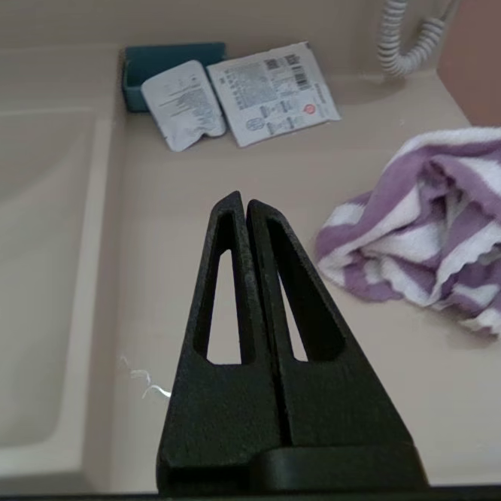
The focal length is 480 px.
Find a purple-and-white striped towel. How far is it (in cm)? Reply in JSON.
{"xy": [481, 210], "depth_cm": 33.5}
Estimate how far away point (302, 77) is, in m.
0.488
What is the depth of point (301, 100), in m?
0.482
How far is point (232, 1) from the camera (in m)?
0.471
